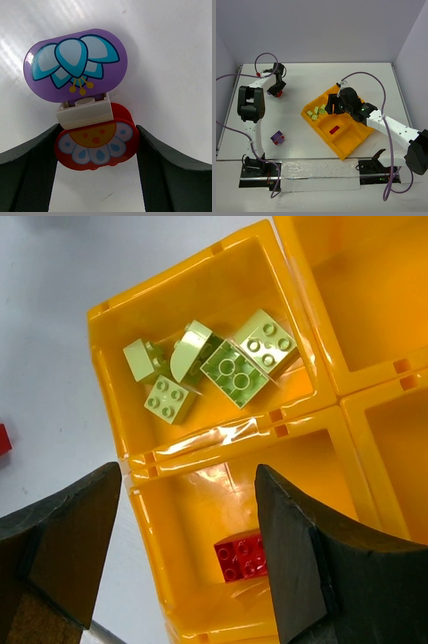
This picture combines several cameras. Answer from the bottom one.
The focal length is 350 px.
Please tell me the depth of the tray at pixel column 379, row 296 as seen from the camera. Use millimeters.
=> About 257 mm.
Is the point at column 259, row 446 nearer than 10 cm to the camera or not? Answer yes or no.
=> No.
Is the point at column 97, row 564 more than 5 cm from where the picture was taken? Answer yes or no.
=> Yes.
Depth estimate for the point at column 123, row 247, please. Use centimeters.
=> About 32.9 cm.
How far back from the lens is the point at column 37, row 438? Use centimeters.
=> About 36.6 cm.
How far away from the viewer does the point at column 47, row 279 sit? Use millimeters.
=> About 360 mm.
